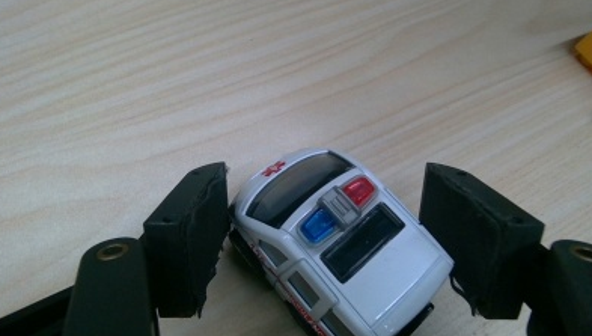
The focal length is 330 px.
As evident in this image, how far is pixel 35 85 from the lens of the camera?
0.132 m

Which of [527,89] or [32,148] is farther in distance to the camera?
[527,89]

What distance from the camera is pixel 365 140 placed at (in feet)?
0.425

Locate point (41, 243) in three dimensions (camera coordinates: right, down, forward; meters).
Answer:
(-0.085, 0.025, 0.107)

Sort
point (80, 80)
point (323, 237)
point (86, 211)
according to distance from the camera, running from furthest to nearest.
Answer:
point (80, 80)
point (86, 211)
point (323, 237)

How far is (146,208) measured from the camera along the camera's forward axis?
113mm

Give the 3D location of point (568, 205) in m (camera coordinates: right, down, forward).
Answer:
(0.103, 0.014, 0.122)

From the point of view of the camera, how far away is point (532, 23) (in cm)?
16.2

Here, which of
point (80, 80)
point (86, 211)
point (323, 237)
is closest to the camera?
point (323, 237)

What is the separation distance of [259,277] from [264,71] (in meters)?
0.085

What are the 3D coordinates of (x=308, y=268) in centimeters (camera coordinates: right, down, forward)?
(0.3, 2.3, 7.6)

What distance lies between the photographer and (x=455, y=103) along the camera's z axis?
13.9 centimetres

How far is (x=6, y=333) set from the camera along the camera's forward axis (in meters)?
0.060

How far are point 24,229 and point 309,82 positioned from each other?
117mm

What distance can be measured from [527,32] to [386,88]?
0.084 metres

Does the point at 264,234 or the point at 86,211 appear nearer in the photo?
the point at 264,234

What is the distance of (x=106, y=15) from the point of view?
149 mm

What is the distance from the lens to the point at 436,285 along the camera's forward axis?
0.236 ft

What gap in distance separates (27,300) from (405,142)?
141 mm

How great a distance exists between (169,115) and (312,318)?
9.5 centimetres

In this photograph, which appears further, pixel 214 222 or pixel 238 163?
pixel 238 163

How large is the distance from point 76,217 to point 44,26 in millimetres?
95

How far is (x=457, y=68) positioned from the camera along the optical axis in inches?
5.78
